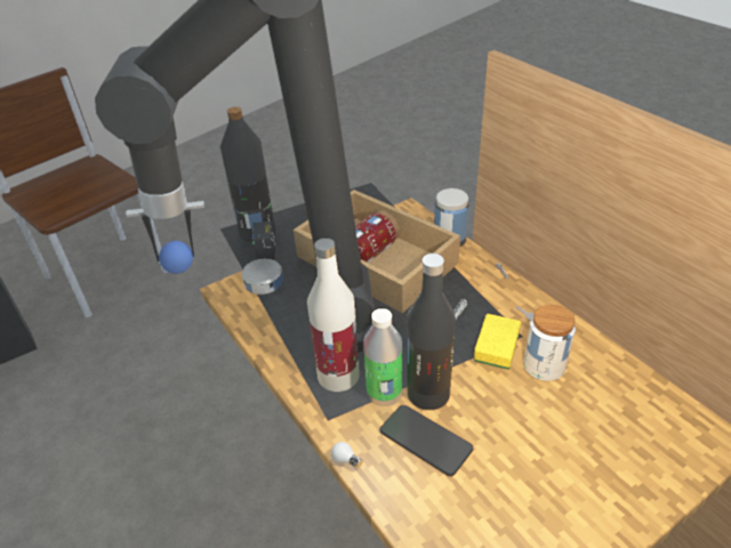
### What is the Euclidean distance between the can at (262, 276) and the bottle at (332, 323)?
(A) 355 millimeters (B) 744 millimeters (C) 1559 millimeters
(A)

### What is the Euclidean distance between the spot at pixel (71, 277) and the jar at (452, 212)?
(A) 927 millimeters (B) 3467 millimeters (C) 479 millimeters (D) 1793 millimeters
(D)

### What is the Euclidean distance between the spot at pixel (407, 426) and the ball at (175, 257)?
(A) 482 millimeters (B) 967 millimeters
(A)

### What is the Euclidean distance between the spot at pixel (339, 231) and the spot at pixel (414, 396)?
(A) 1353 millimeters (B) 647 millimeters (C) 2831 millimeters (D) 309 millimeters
(D)

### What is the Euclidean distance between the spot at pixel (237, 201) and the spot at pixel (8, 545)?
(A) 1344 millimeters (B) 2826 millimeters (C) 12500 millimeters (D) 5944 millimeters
(A)

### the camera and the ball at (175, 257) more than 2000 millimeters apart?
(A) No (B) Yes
(A)

